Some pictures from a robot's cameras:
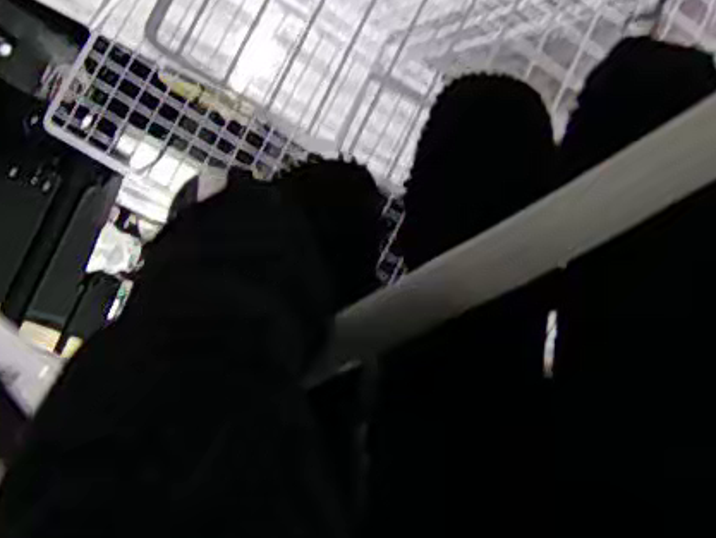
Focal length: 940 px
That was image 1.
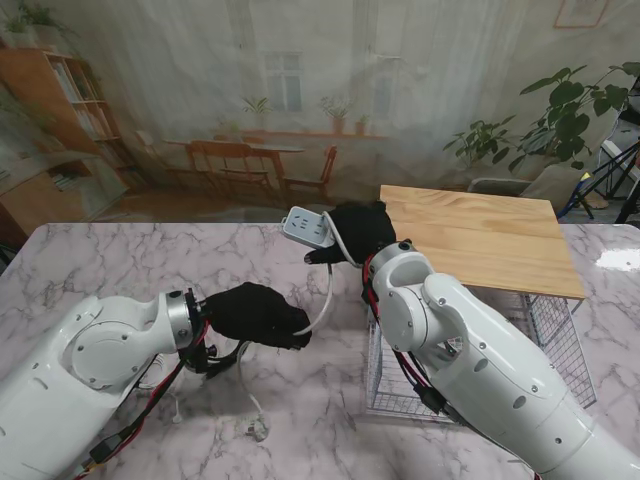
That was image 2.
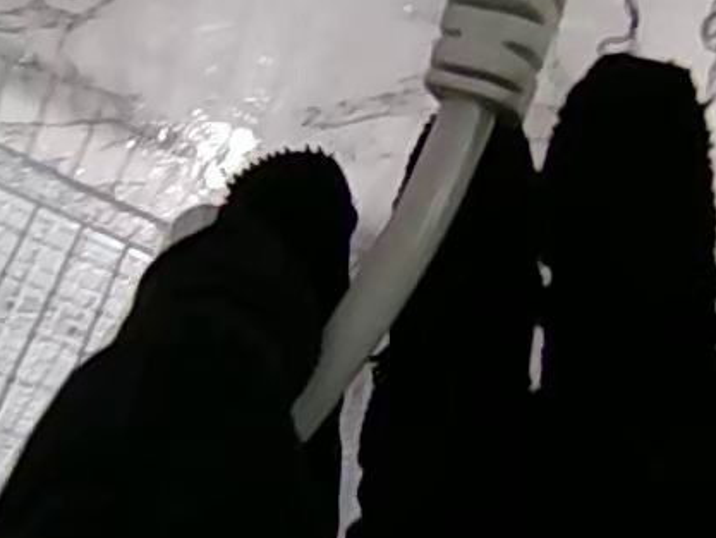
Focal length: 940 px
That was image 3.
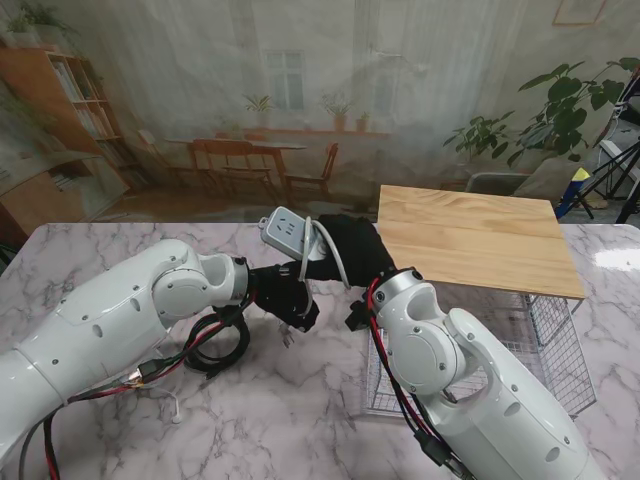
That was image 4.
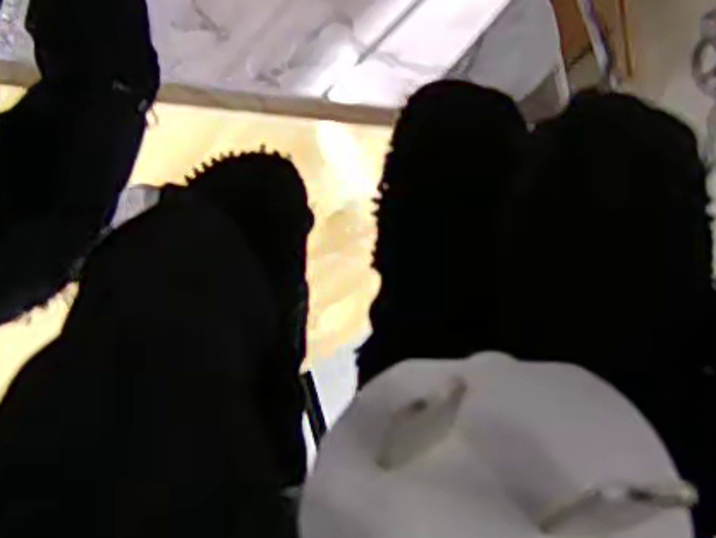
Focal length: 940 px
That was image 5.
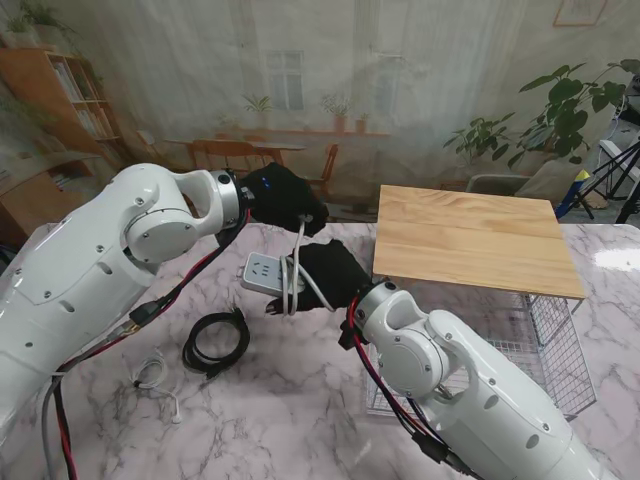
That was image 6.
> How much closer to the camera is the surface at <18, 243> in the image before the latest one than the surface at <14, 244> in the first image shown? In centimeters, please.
113.7 centimetres.
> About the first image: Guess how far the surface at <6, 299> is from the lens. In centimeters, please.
Roughly 126.0 centimetres.
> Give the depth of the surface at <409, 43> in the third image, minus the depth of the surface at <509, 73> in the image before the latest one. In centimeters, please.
-67.2 centimetres.
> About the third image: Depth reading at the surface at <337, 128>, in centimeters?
Roughly 25.3 centimetres.
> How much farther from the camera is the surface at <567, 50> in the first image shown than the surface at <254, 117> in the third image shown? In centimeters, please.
24.6 centimetres.
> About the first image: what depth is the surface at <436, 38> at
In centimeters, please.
Roughly 57.2 centimetres.
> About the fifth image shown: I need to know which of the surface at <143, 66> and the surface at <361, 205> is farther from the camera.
The surface at <361, 205>.
